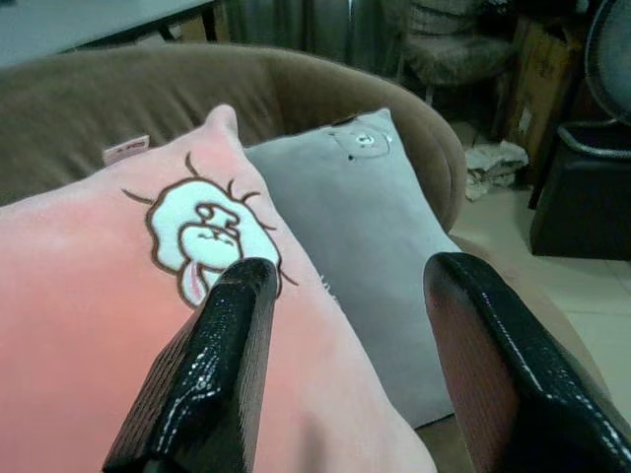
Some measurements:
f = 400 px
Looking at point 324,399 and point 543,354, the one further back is point 324,399.
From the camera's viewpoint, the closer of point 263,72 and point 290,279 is point 290,279.
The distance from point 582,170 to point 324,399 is 113cm.
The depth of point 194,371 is 6cm.
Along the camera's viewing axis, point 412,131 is 65cm out.
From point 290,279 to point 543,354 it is 21cm.
